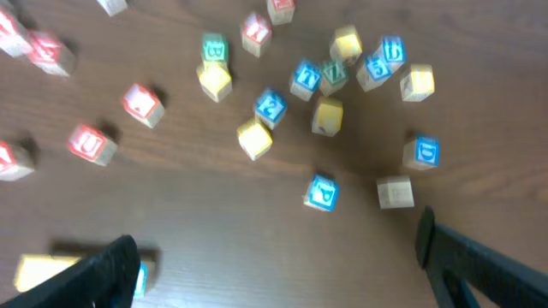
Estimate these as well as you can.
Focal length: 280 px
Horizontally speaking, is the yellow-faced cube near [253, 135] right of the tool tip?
no

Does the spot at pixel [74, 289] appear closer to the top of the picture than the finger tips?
no

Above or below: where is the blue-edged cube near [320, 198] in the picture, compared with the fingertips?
above

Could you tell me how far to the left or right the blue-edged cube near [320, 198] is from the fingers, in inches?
2.2 in right

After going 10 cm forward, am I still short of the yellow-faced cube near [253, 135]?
yes

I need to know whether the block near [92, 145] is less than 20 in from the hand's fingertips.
yes

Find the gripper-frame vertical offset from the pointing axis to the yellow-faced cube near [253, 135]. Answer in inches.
1.9 in down

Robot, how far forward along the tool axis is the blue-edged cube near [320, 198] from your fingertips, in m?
0.204 m

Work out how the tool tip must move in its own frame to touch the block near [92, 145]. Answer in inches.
8.1 in left, 2.0 in down, 8.5 in forward

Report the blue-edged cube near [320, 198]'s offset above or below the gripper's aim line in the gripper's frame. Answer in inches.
4.4 in down

